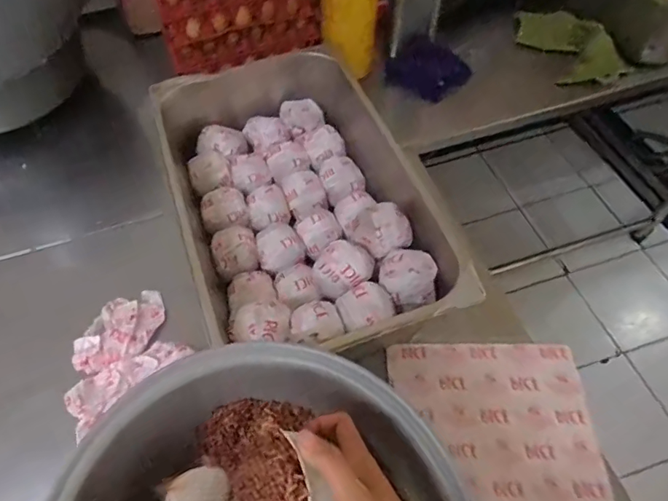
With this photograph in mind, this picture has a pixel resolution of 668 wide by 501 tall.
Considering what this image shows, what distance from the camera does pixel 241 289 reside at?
0.678 metres

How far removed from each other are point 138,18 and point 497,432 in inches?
41.98

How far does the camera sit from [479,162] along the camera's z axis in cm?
182.6

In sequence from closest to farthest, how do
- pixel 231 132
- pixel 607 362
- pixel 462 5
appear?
pixel 231 132 → pixel 462 5 → pixel 607 362

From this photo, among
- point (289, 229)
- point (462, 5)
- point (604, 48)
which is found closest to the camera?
point (289, 229)

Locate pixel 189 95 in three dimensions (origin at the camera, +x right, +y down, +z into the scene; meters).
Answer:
(-0.238, -0.254, 0.778)

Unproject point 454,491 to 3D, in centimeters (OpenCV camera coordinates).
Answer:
(9.7, 19.4, 40.3)

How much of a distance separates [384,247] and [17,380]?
613 millimetres

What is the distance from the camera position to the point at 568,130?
6.161ft

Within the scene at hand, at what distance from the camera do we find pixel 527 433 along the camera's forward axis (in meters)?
0.638

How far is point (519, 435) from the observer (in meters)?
0.637

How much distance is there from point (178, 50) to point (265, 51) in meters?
0.172

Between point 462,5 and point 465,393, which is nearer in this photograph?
point 465,393

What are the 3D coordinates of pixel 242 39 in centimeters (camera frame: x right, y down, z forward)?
(-17.8, -41.1, 93.3)

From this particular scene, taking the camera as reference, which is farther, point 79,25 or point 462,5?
point 462,5

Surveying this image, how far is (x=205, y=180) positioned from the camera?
785 millimetres

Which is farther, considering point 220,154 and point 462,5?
point 462,5

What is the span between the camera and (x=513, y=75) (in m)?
1.169

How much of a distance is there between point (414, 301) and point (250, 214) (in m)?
0.291

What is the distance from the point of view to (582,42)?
3.172 feet

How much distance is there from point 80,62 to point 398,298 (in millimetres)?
901

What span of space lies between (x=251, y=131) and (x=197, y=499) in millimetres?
637

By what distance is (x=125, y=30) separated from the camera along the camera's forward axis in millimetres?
1077
